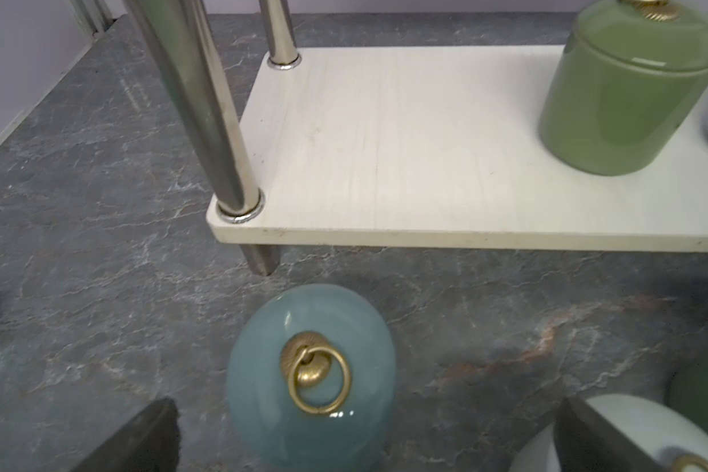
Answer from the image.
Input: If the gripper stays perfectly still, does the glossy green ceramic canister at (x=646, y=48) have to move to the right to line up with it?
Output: no
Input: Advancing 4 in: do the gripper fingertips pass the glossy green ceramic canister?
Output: no
